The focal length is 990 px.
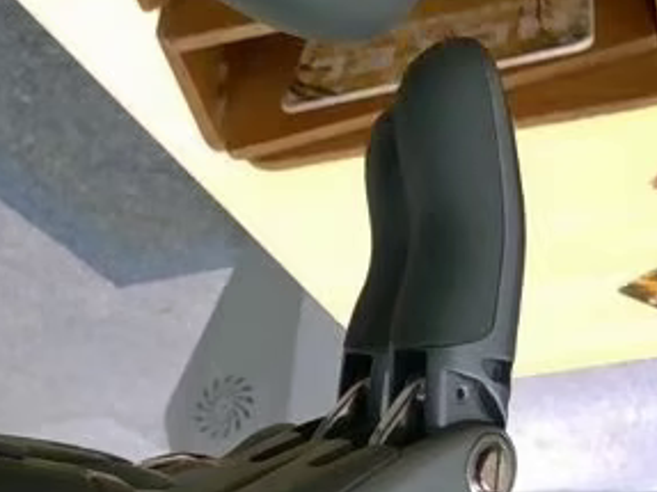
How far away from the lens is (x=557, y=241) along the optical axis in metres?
0.490

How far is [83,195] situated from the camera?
1.957 m

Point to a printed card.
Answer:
(440, 30)

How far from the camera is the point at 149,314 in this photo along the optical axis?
2402mm

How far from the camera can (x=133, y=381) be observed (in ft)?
9.087

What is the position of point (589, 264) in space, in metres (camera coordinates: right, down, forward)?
(0.138, 0.010, 0.508)

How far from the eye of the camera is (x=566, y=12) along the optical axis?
0.161 m

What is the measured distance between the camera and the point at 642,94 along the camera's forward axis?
185mm

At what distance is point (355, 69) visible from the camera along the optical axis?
0.561 feet

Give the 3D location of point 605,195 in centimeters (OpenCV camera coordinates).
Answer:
(13.1, -2.4, 45.5)

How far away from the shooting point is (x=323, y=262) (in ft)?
1.692
